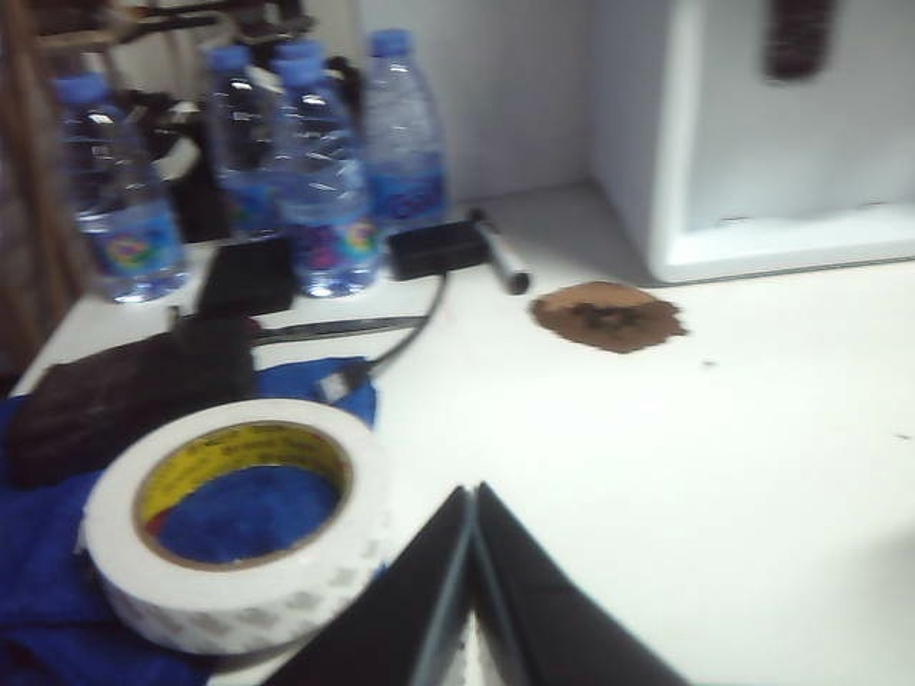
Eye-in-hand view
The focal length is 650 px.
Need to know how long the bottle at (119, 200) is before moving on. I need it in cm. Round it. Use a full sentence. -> The object referred to as the bottle at (119, 200) is roughly 16 cm long.
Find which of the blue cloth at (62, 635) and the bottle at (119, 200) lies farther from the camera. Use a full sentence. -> Out of the blue cloth at (62, 635) and the bottle at (119, 200), the one further from the camera is the bottle.
